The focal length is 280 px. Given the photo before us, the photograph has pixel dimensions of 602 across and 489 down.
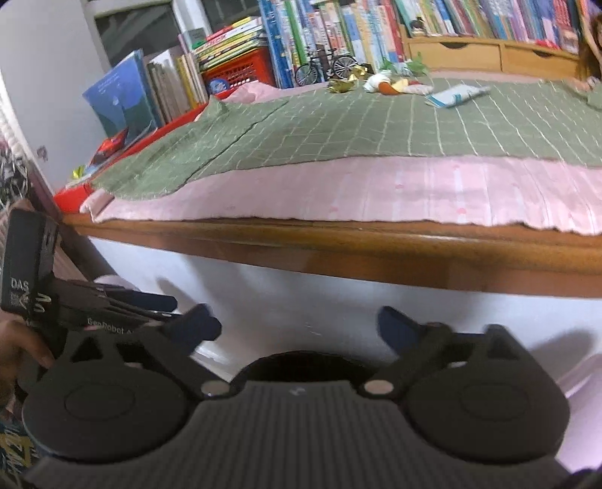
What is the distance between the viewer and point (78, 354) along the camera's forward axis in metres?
0.056

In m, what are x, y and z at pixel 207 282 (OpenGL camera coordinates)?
(-0.131, -0.061, -0.385)

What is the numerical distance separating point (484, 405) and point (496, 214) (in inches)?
5.43

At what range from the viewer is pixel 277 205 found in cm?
21.6

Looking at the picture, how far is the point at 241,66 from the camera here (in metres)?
0.669

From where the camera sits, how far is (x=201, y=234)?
249 millimetres

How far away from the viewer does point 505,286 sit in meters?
0.161

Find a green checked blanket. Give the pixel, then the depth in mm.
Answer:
[376,124], 289 mm

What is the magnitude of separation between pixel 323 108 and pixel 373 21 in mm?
403

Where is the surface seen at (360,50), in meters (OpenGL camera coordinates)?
(0.163, 0.500, -0.601)

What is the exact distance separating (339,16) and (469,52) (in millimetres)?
337

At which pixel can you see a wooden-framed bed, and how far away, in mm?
(376, 245), 175 mm

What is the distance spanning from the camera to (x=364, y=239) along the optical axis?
0.177 m

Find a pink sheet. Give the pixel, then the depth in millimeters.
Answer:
(376,192), 191 millimeters

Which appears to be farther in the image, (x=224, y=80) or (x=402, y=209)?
(x=224, y=80)

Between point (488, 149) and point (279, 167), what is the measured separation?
197 millimetres

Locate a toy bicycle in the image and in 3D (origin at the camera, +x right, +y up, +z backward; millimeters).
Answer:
(323,67), at (67, 460, -642)

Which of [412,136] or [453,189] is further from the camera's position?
[412,136]

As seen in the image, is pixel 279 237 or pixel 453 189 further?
pixel 279 237

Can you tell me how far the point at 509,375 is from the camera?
0.048 m

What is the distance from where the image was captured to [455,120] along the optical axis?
9.94 inches
